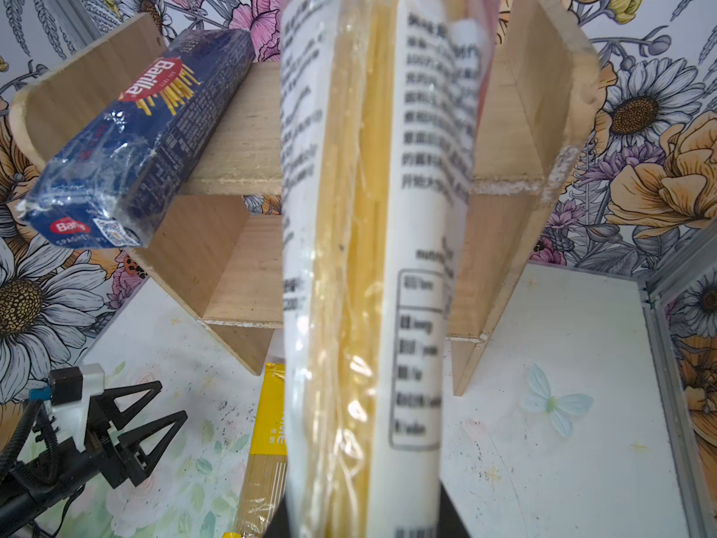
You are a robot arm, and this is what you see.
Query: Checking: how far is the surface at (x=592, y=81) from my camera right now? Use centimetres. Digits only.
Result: 16.6
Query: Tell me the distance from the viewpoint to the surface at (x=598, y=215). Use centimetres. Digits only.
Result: 56.8
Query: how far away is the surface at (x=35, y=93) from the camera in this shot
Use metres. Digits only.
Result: 0.240
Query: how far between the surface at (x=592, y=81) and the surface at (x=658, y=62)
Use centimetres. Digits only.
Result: 38.2
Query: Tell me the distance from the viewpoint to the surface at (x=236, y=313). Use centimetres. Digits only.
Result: 42.1
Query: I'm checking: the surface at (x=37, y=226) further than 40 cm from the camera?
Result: no
